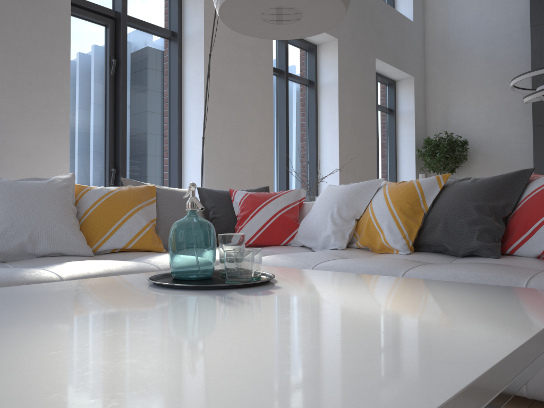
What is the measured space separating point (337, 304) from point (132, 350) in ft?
1.40

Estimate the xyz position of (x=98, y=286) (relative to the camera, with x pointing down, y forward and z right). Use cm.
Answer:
(20, 115, -42)

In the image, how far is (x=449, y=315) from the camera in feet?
2.57

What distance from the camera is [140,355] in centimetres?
56

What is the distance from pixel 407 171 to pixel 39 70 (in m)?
6.13

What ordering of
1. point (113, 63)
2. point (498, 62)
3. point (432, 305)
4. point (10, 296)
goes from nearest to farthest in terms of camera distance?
point (432, 305) → point (10, 296) → point (113, 63) → point (498, 62)

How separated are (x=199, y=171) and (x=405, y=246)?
2683 mm

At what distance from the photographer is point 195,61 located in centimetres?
461

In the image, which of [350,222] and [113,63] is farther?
[113,63]

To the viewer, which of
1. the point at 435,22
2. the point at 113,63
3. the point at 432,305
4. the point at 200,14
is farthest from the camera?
the point at 435,22

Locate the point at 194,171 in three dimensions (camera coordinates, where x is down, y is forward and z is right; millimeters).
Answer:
(-313, 4588, -753)

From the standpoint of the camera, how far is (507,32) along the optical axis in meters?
7.44

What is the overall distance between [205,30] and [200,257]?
3.81m

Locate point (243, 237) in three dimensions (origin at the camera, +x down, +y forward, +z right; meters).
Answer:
(0.09, 1.32, -0.08)

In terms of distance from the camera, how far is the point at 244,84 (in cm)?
493

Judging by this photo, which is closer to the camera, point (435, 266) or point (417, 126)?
point (435, 266)

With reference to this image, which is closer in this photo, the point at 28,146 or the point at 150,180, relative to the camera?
the point at 28,146

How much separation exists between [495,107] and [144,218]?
6.75 meters

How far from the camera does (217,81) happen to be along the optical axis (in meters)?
4.65

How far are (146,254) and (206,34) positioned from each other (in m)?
2.90

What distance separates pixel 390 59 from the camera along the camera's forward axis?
737 centimetres

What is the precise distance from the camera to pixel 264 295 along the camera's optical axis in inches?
39.4

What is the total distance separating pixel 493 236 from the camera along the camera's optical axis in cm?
207
